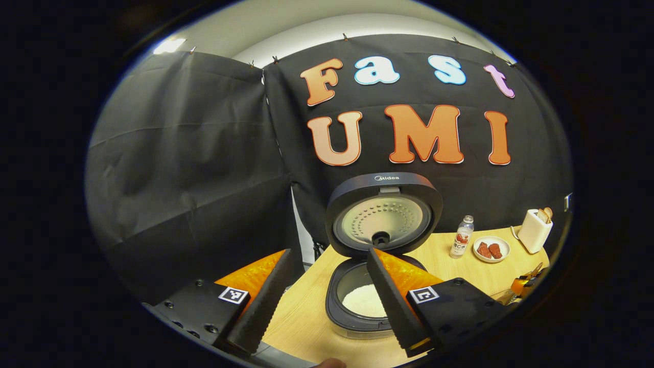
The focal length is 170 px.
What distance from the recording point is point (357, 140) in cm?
78.2

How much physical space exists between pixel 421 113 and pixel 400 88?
0.170 meters

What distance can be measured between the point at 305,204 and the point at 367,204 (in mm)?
892

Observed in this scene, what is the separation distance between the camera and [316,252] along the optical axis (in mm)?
1262

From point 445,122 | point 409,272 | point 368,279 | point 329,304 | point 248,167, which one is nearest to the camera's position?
point 409,272

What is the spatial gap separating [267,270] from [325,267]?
575mm

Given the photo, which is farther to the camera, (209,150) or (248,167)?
(248,167)

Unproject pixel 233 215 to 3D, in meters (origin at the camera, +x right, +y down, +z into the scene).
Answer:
(-0.428, 0.149, 0.653)

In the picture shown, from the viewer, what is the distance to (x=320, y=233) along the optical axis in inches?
47.26

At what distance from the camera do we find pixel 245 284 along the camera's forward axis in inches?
2.99

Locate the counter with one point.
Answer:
(306,321)

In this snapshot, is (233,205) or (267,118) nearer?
(233,205)

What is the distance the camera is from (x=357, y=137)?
778 millimetres

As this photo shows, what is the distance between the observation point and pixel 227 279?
7.7 centimetres

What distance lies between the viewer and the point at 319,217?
115.9cm

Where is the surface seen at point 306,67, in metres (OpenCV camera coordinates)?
(-0.137, -0.895, 0.796)

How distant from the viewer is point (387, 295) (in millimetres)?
78

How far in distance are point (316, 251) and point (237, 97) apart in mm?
1405
